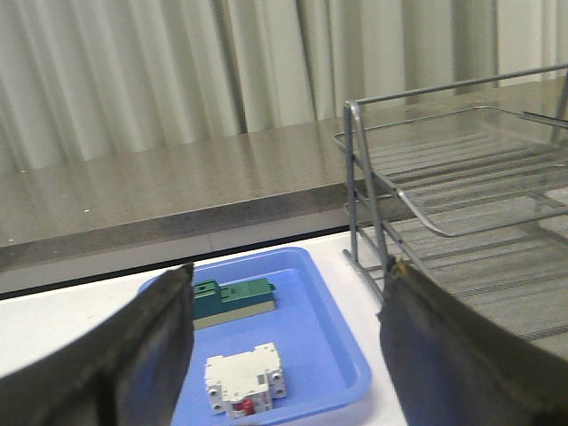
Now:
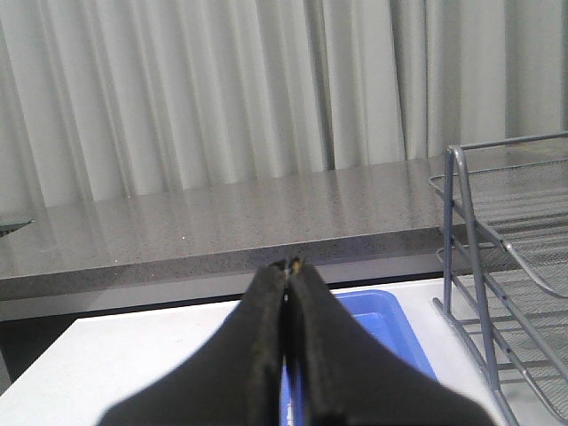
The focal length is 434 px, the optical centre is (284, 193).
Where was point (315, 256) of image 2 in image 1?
[229, 219]
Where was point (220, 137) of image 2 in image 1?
[122, 102]
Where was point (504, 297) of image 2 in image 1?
[400, 241]
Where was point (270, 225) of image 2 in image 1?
[181, 192]
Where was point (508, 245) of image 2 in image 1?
[401, 192]
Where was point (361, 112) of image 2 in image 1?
[270, 74]
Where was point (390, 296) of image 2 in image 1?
[303, 252]
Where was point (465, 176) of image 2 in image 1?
[361, 130]
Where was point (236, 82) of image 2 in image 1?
[136, 43]
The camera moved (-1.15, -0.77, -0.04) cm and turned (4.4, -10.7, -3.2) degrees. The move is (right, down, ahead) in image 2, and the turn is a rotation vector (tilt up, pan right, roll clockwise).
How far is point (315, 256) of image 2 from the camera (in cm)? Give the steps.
Same point in image 1: (229, 219)
Lens distortion: small
With the camera's turn undone = (229, 219) rotated by (-4.4, 10.7, 3.2) degrees = (308, 252)
Disparity in x = 308 - 315 = -7 px, too small to triangulate
Depth by eye ≈ 76.1 cm
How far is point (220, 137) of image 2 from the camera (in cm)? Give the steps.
Same point in image 1: (122, 102)
Lens distortion: small
With the camera's turn undone = (122, 102) rotated by (-4.4, 10.7, 3.2) degrees = (215, 134)
Disparity in x = 215 - 220 = -5 px, too small to triangulate
Depth by eye ≈ 130.8 cm
